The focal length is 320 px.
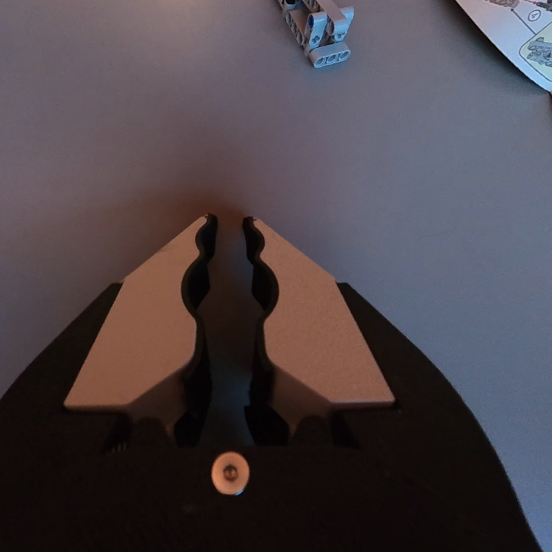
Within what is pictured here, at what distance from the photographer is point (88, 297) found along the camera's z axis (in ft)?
0.436

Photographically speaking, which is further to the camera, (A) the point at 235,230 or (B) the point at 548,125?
(B) the point at 548,125

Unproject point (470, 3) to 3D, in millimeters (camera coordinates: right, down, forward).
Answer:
(116, -166, 197)

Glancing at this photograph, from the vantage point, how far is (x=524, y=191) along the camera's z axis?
0.189 m

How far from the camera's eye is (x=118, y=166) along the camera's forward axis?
0.484ft

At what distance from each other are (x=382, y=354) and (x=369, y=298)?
0.082m

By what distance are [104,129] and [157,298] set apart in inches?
4.59

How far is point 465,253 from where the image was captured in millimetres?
174

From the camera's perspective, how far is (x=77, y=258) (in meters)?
0.135

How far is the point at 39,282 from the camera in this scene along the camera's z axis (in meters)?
0.130

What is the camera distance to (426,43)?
20.1 cm

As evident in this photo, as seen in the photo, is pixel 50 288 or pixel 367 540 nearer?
pixel 367 540

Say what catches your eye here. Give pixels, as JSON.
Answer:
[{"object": "small grey assembly", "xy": [311, 10]}]

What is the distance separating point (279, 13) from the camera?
187mm

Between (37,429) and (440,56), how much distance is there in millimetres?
262

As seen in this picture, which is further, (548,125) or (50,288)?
(548,125)

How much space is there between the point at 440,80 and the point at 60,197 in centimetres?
22.3

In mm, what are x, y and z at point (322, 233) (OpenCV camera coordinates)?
(21, -22, 161)
